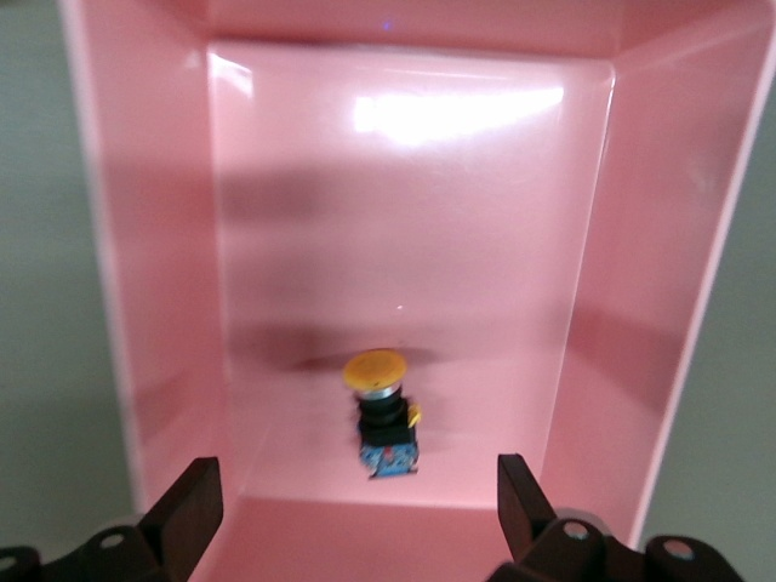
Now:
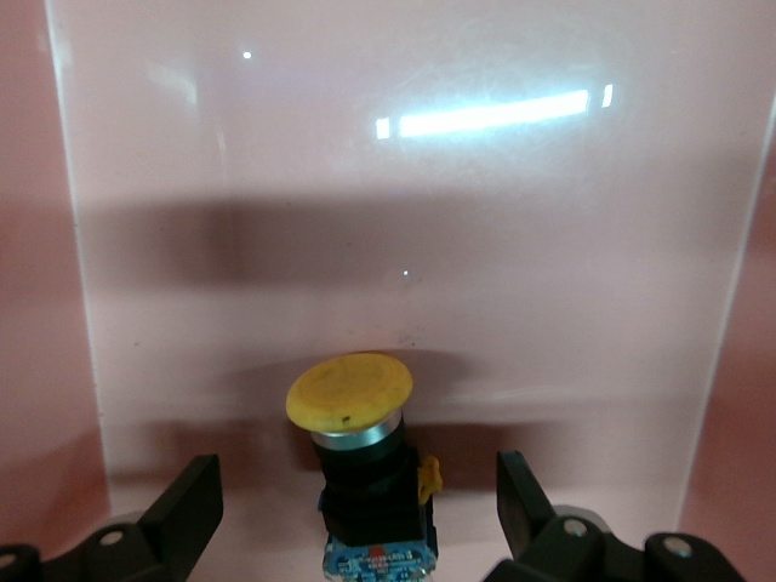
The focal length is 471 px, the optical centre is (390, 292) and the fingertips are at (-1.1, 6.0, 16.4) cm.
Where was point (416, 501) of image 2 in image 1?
[407, 425]
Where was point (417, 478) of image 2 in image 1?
[408, 414]
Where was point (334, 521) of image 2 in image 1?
[365, 435]
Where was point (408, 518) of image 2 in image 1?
[403, 432]
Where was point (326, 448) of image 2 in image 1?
[363, 398]
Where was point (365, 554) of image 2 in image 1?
[382, 452]
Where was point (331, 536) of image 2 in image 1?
[364, 442]
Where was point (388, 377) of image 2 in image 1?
[394, 363]
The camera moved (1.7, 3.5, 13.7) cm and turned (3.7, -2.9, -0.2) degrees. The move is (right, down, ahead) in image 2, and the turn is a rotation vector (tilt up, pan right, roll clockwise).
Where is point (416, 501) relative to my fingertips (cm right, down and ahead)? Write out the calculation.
Same point in image 1: (407, 425)
Lens distortion: small
Corrected for the turn = (407, 425) rotated by (-3.7, 2.9, 0.2) degrees = (431, 459)
Disparity in y = 459 - 501 = -42 px
Pixels from centre = 459 - 292 = 167 px
Depth = (focal length * move down - pixels from centre * move ahead) / disparity = (471 * 3.5 - 167 * 13.7) / (-42) = (1648.5 - 2287.9) / (-42) = -639.4 / (-42) = 15.2 cm
Right of the camera = (x - centre x) * depth / focal length = (416 - 390) * 15.2 / 471 = 0.8 cm
Down from the camera = (y - centre y) * depth / focal length = (501 - 292) * 15.2 / 471 = 6.7 cm
Offset = (right, down, depth) - fingertips = (0.8, 6.7, 15.2) - (-1.1, 6.0, 16.4) = (1.9, 0.7, -1.2) cm
Between the fingers? yes
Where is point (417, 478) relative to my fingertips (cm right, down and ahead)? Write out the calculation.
Same point in image 1: (408, 414)
Lens distortion: small
Corrected for the turn = (408, 414) rotated by (-3.7, 2.9, 0.2) degrees = (432, 448)
Disparity in y = 448 - 478 = -30 px
Pixels from centre = 448 - 292 = 156 px
Depth = (focal length * move down - pixels from centre * move ahead) / disparity = (471 * 3.5 - 156 * 13.7) / (-30) = (1648.5 - 2137.2) / (-30) = -488.7 / (-30) = 16.3 cm
Right of the camera = (x - centre x) * depth / focal length = (417 - 390) * 16.3 / 471 = 0.9 cm
Down from the camera = (y - centre y) * depth / focal length = (478 - 292) * 16.3 / 471 = 6.4 cm
Offset = (right, down, depth) - fingertips = (0.9, 6.4, 16.3) - (-1.1, 6.0, 16.4) = (2.0, 0.4, -0.1) cm
Between the fingers? maybe
